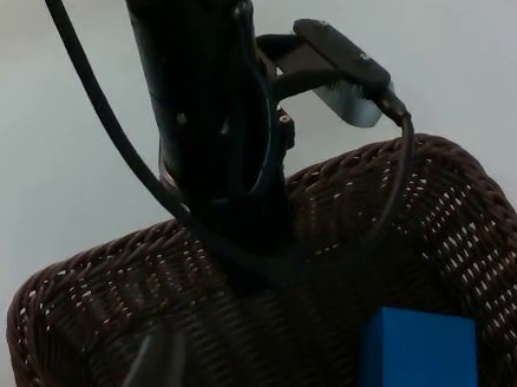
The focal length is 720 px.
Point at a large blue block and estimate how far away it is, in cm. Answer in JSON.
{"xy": [417, 363], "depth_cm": 38.2}
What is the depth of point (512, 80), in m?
0.549
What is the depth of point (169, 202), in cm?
35.5
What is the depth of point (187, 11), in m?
0.274
